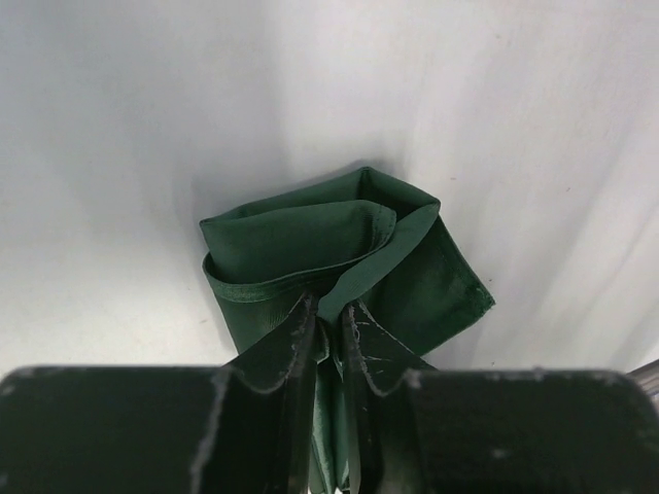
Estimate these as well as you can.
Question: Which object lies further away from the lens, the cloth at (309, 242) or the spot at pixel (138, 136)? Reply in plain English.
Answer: The cloth at (309, 242), I'd say.

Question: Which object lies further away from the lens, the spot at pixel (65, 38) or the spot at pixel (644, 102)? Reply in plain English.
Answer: The spot at pixel (644, 102), I'd say.

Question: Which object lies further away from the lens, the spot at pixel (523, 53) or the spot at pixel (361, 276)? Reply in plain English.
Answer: The spot at pixel (523, 53), I'd say.

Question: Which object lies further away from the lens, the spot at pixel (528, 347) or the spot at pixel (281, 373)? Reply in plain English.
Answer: The spot at pixel (528, 347), I'd say.

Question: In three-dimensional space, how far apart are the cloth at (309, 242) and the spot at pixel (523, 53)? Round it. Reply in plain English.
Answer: That's roughly 0.12 metres.

